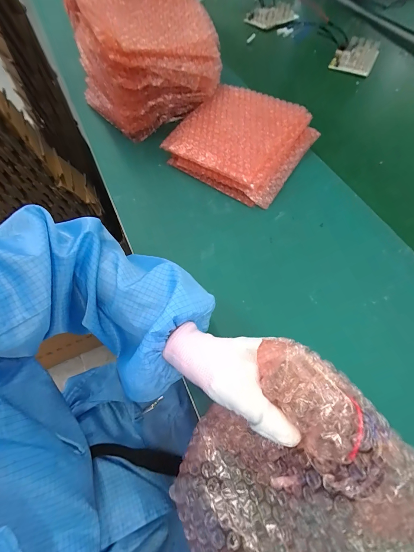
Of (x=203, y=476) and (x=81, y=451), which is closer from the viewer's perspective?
(x=203, y=476)

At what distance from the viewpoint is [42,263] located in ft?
0.759

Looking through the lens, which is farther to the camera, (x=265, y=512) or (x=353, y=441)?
(x=265, y=512)

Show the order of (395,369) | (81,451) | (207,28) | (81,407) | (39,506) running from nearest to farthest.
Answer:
(39,506), (81,451), (395,369), (81,407), (207,28)

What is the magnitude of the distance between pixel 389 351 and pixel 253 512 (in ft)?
0.778

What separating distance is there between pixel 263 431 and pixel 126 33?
1.647 feet

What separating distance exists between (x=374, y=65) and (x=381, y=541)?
860 millimetres

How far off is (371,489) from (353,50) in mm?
856

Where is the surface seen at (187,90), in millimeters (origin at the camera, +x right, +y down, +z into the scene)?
(-34, -314, 450)

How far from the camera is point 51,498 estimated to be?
198 millimetres

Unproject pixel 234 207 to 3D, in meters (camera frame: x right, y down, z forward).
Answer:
(0.041, -0.103, 0.403)

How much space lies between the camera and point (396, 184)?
17.72 inches

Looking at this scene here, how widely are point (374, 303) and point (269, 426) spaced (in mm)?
238

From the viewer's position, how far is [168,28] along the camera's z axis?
1.358ft

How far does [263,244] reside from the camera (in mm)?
382

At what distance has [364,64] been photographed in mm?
621

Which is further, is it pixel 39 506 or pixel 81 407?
pixel 81 407

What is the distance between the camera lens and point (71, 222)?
1.021 feet

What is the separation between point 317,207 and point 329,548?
0.372 meters

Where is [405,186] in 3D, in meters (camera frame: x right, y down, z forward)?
(0.334, -0.151, 0.447)

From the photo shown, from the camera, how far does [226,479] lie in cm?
21.7

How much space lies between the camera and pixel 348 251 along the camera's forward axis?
37.4 cm

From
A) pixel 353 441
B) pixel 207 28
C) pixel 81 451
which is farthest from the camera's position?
pixel 207 28
